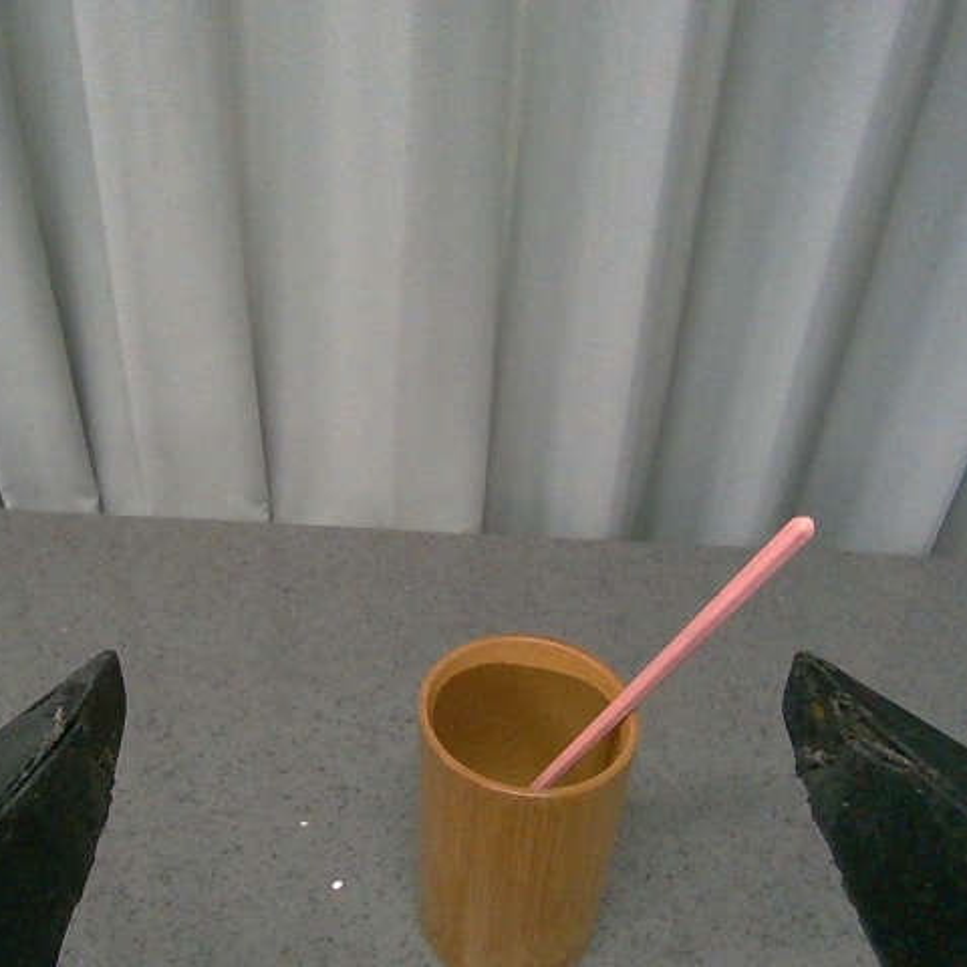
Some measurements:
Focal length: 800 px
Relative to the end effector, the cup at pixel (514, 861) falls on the right.
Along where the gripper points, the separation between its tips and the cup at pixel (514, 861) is 112 millimetres.
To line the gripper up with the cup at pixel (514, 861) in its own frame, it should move 44 millimetres to the right and 196 millimetres down.
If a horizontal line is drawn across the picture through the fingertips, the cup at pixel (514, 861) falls below it.
